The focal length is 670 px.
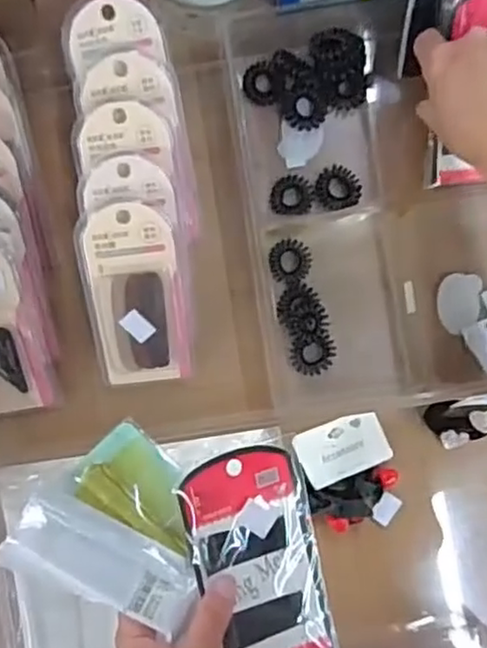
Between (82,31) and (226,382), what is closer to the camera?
(82,31)

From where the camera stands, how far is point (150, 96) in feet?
1.540

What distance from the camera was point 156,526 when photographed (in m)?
0.379

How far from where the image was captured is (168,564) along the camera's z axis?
1.229ft

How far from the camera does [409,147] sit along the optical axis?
1.732 feet

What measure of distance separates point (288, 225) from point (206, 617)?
0.293m

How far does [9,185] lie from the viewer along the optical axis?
18.60 inches

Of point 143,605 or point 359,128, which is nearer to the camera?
point 143,605

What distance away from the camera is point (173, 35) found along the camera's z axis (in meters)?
0.537

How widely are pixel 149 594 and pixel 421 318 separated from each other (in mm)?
294

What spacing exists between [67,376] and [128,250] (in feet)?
0.418

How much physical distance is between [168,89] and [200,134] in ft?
0.218

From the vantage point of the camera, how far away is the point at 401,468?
20.65 inches

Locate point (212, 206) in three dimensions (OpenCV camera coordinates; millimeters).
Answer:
(-25, -93, 539)

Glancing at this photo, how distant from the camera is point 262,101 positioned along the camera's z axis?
1.743ft

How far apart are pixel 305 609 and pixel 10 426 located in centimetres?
26.5

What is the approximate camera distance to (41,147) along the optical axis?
1.680 feet

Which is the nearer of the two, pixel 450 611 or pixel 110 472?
pixel 110 472

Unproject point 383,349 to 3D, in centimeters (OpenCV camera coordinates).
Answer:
(10.8, 2.0, 52.5)

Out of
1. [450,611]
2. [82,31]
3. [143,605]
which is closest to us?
[143,605]

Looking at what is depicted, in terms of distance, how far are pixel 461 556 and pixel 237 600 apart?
0.225 m

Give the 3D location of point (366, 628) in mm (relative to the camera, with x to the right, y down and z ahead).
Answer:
(95, 235, 510)

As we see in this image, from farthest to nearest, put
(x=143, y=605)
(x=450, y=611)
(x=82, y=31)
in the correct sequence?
1. (x=450, y=611)
2. (x=82, y=31)
3. (x=143, y=605)
